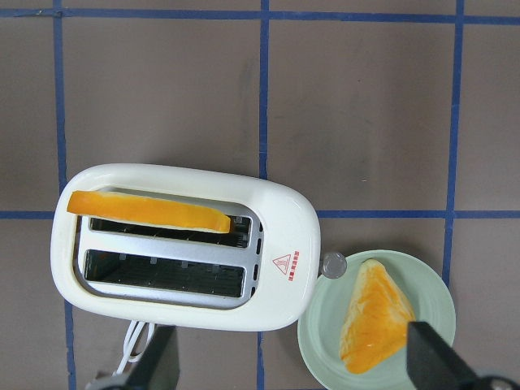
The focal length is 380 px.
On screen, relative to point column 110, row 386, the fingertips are higher.
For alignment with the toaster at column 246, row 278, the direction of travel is left.
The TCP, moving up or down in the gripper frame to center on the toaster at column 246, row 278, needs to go 1.0 in down.
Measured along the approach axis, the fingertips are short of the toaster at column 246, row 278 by 5.9 in.
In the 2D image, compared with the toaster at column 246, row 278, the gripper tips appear lower.
